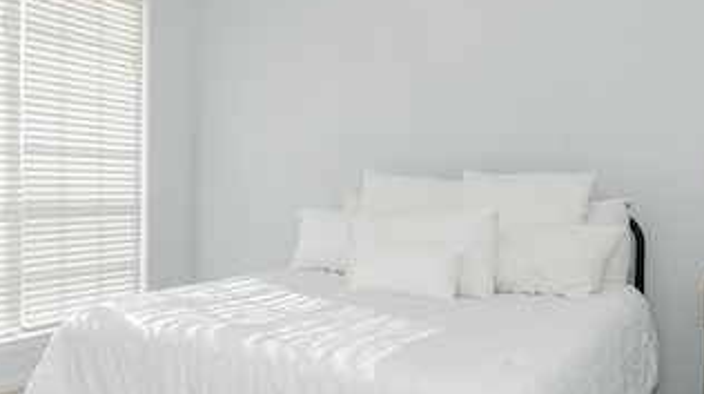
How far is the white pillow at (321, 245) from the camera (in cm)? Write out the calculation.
Opposite edges: (322, 208), (322, 272)
Real size ≈ 30.6 cm
Size in pixels = 272 - 208 = 64 px
Focal length ≈ 690 px
Distance from the camera = focal length * real size / size in pixels = 690 * 30.6 / 64 = 329.9 cm
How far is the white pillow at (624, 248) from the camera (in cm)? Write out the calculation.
Opposite edges: (606, 198), (614, 284)
Real size ≈ 38.4 cm
Size in pixels = sqrt((614 - 606)^2 + (284 - 198)^2) = 86 px
Distance from the camera = focal length * real size / size in pixels = 690 * 38.4 / 86 = 308.1 cm
